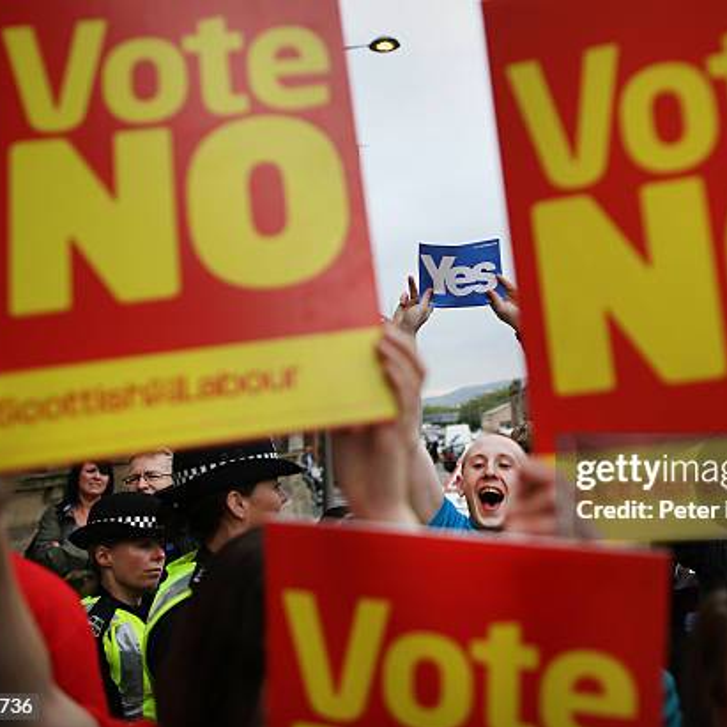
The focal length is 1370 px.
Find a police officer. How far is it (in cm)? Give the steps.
Pixel: (214, 524)
Edges: (144, 711), (253, 443)
Span in the image = √((253 − 144)² + (711 − 443)²) = 289 px
Real span ≈ 56.5 cm
Depth = focal length × real span ÷ span in the image = 1370 × 56.5 ÷ 289 = 267.8 cm
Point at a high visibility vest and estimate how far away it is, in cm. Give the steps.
Pixel: (158, 611)
Edges: (144, 715), (190, 552)
Span in the image = √((190 − 144)² + (715 − 552)²) = 169 px
Real span ≈ 32.5 cm
Depth = focal length × real span ÷ span in the image = 1370 × 32.5 ÷ 169 = 263.5 cm
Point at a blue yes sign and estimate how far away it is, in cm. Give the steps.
Pixel: (460, 273)
Edges: (421, 275), (501, 271)
Span in the image = √((501 − 421)² + (275 − 271)²) = 80 px
Real span ≈ 22.0 cm
Depth = focal length × real span ÷ span in the image = 1370 × 22.0 ÷ 80 = 376.8 cm
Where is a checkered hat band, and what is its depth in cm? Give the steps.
Pixel: (220, 464)
Edges: (174, 478), (275, 451)
Span in the image = √((275 − 174)² + (478 − 451)²) = 105 px
Real span ≈ 20.8 cm
Depth = focal length × real span ÷ span in the image = 1370 × 20.8 ÷ 105 = 271.4 cm
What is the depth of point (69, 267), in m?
1.67
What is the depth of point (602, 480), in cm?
213.1
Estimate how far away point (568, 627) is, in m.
1.61
